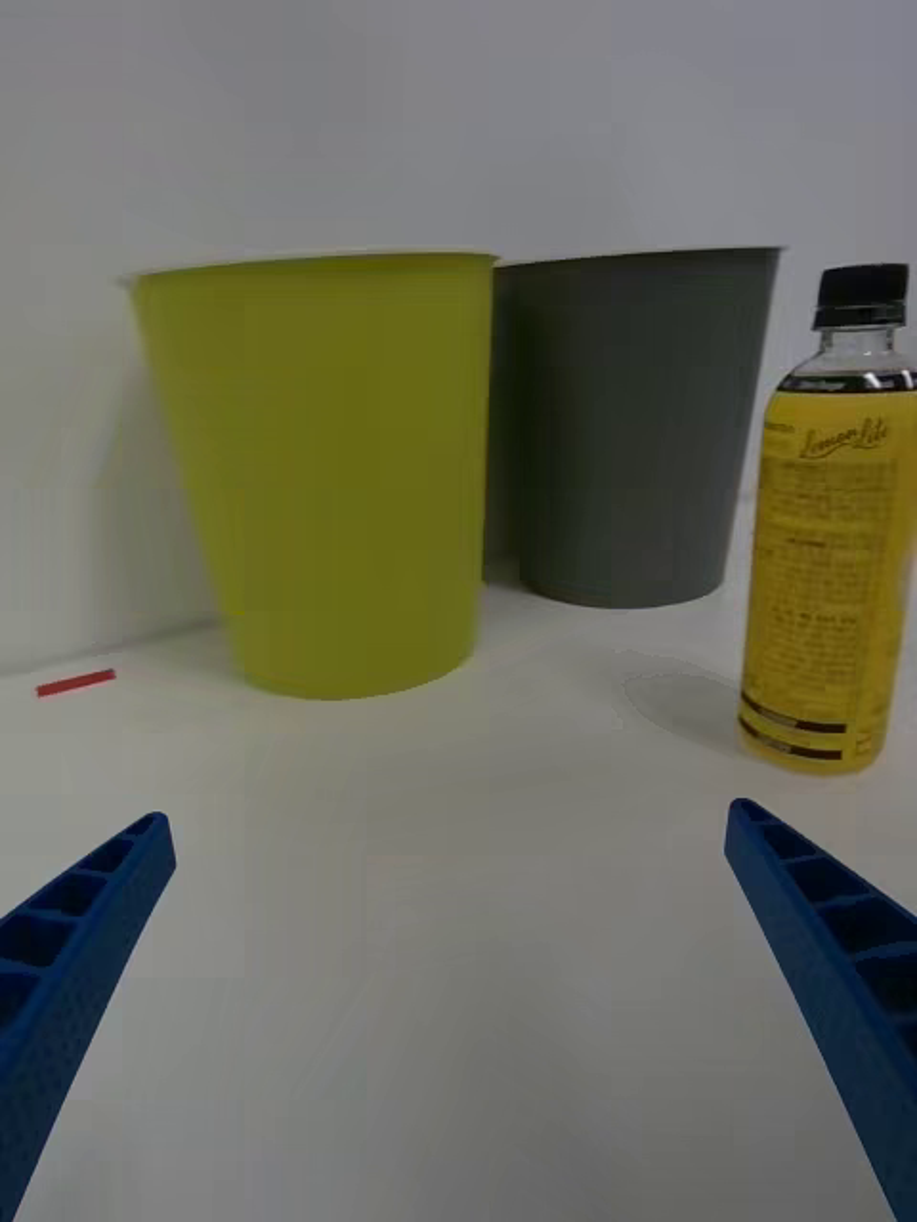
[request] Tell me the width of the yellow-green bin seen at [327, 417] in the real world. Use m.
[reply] Approximately 0.166 m.
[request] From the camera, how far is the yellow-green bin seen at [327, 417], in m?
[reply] Maybe 0.362 m.
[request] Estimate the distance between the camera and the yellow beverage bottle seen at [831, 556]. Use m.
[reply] The camera is 0.295 m from the yellow beverage bottle seen at [831, 556].
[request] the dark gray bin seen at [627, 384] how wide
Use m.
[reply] It measures about 0.174 m.
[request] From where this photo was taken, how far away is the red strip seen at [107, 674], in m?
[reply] Around 0.485 m.
